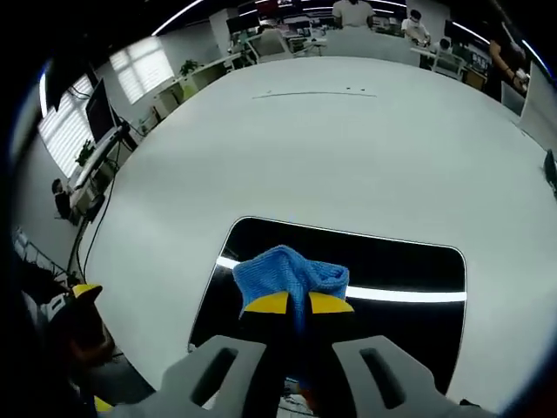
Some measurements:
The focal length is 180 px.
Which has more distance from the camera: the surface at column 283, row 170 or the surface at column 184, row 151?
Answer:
The surface at column 184, row 151
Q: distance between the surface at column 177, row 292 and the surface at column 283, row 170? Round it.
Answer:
19 centimetres
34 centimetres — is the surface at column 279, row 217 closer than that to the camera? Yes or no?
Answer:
Yes
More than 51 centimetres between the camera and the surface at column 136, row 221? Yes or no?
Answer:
No
